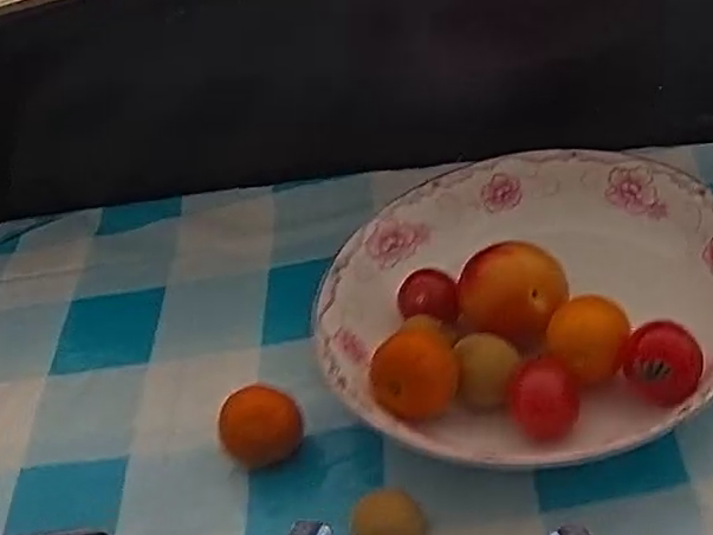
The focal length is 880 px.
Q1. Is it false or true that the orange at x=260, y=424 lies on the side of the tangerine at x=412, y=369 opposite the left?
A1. False

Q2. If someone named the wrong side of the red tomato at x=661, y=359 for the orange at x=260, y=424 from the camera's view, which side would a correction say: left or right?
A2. Left

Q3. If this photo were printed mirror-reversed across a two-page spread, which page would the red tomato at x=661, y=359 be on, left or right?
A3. Left

